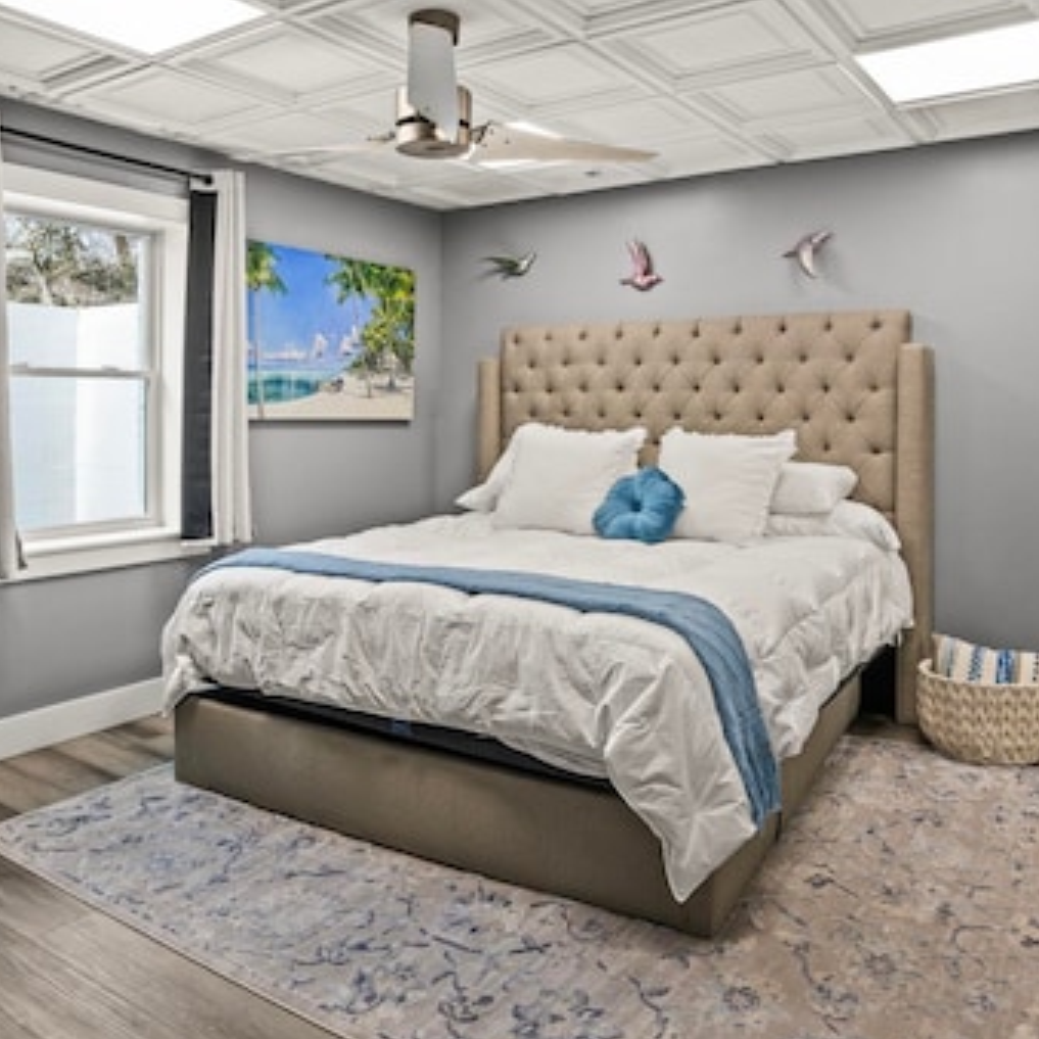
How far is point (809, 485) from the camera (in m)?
4.148
